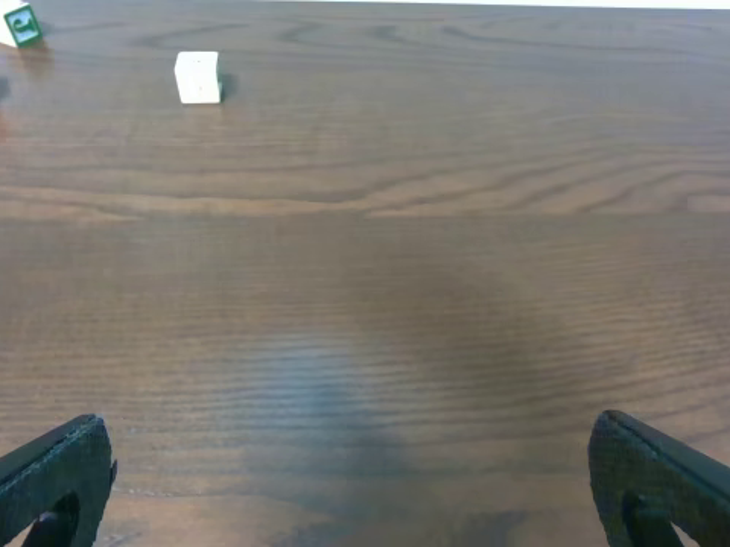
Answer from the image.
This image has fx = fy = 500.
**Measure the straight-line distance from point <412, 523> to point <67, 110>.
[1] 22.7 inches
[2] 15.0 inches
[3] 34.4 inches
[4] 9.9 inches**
[2] 15.0 inches

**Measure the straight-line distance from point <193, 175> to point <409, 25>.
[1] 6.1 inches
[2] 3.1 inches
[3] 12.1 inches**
[3] 12.1 inches

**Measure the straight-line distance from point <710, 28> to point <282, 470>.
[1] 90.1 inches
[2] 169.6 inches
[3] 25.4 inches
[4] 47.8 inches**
[3] 25.4 inches

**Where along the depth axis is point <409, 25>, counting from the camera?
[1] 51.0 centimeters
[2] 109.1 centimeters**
[1] 51.0 centimeters

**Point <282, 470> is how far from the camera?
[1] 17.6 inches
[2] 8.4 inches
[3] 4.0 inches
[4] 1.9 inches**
[2] 8.4 inches

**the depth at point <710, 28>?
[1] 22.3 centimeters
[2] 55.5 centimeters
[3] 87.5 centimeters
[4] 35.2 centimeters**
[2] 55.5 centimeters

